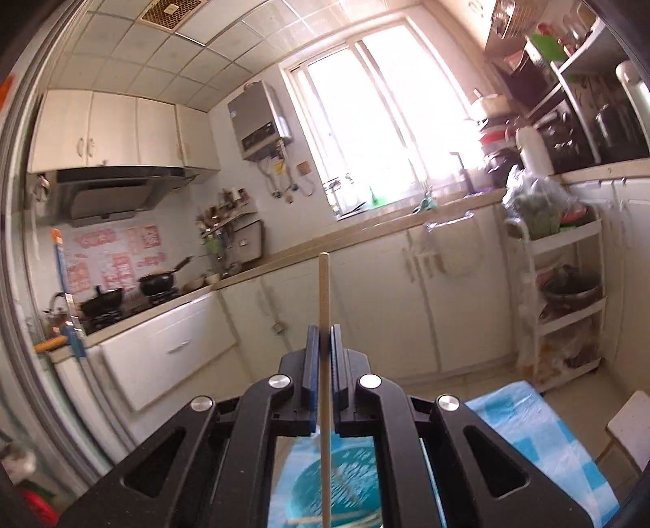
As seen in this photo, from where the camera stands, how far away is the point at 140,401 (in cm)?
74.8

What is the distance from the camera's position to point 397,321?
1.018m

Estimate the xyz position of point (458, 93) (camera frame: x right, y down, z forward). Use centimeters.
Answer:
(86.7, -115.4, 113.1)

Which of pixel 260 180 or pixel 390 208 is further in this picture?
pixel 260 180

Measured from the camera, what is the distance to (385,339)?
106.0 centimetres

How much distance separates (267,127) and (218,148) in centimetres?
63.4

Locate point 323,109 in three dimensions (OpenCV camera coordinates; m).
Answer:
(-0.005, -1.163, 1.517)

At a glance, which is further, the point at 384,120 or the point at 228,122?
the point at 228,122

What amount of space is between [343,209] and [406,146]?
0.590 m

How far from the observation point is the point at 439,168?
1327 millimetres

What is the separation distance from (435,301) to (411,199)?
0.737 meters

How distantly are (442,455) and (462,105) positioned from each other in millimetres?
1799

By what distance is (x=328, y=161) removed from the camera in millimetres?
1581

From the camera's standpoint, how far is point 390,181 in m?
1.452

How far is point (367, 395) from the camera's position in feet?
0.240

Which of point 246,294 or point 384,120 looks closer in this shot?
point 246,294

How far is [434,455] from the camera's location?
0.179ft

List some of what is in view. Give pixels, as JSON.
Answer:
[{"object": "white shelf rack", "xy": [568, 293]}, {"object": "basket", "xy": [349, 483]}, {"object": "white stool", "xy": [630, 431]}]
